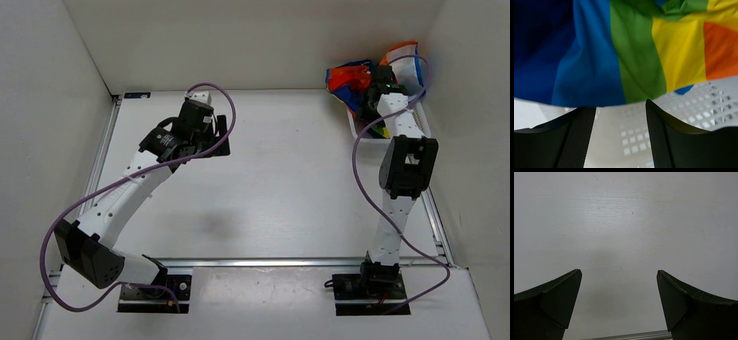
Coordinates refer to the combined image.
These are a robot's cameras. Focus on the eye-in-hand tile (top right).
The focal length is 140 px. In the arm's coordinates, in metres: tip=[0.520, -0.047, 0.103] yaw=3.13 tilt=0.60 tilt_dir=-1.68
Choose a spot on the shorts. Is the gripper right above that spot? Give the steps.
Shorts: at (629, 52)
Where the gripper would land: (620, 101)
Offset right in the image ≈ 0.011 m
Offset up in the image ≈ 0.051 m
Image right, in the arm's axes = (cos(yaw), sin(yaw)) = (cos(3.13), sin(3.13)) = (-1.000, 0.012)
Image up, in the arm's axes = (-sin(yaw), cos(yaw)) = (-0.012, -1.000)
Move = offset right · image right + offset up · image up = 0.011 · (-1.000, 0.012) + 0.051 · (-0.012, -1.000) = (-0.012, -0.051) m
New position = tip + move = (0.520, -0.047) + (-0.012, -0.051) = (0.508, -0.098) m
Length of the move = √((-0.012)² + (-0.051)²) = 0.052 m
Lined up (within 0.02 m)? 0.052 ≥ 0.02, so no
